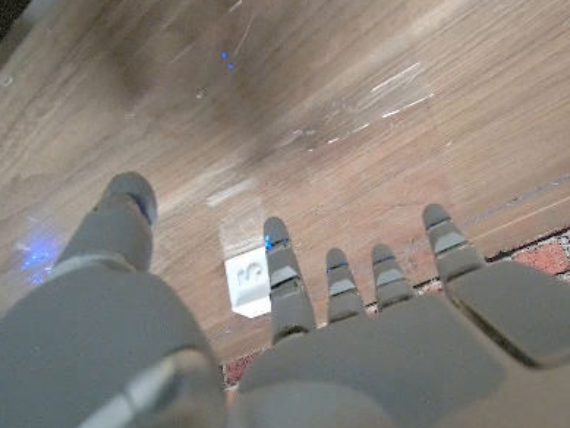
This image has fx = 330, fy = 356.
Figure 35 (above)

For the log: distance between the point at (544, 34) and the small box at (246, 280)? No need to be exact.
Close to 30 cm.
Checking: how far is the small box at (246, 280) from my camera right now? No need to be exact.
The small box at (246, 280) sits about 35 cm away.
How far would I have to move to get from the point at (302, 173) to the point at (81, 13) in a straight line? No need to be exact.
Just about 16 cm.
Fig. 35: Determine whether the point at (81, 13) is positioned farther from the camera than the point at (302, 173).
No
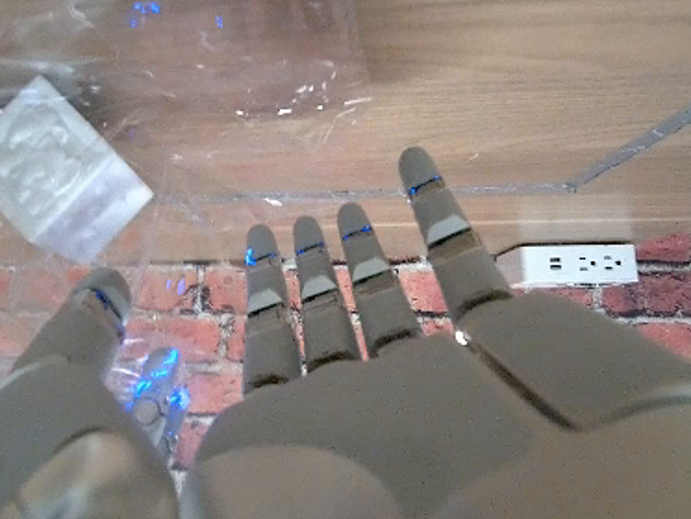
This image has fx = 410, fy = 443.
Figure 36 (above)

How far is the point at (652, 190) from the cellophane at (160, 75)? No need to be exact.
About 40 cm.
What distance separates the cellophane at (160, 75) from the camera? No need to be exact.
The cellophane at (160, 75) sits about 18 cm away.
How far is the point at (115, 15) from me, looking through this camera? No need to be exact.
14 cm.
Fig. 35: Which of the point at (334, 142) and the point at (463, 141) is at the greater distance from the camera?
Looks like the point at (463, 141).
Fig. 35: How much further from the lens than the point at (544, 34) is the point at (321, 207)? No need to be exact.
It's 12 cm deeper.
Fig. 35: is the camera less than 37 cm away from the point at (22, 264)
Yes
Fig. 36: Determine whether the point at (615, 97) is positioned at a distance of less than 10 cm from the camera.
No
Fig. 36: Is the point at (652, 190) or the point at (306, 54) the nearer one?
The point at (306, 54) is nearer.
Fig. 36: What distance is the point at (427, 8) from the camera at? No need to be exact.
Roughly 16 cm.
